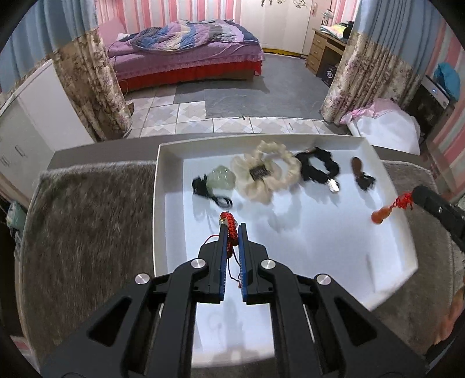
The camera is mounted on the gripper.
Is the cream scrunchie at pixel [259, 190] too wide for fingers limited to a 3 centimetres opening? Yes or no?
yes
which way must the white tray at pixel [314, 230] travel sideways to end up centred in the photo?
left
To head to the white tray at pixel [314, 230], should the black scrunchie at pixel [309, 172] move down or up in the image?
down
